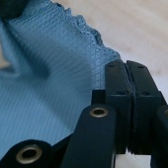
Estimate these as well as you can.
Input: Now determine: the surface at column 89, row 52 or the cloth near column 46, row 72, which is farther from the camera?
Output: the cloth near column 46, row 72
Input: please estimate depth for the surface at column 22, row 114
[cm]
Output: 16.5 cm
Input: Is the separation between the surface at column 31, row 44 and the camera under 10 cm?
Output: no
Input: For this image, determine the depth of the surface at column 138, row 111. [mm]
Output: 75 mm
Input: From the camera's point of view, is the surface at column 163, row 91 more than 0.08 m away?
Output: yes
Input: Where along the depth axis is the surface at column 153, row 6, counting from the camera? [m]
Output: 0.207 m
